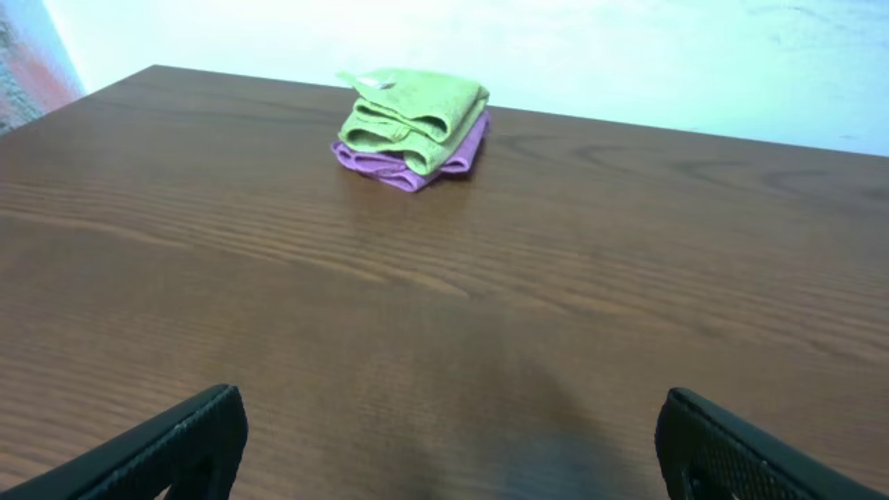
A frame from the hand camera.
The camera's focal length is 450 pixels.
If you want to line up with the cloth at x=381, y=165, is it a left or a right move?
left
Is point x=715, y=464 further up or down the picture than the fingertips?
down
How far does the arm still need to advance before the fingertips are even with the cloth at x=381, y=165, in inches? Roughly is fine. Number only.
14
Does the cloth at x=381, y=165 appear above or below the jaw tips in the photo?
above
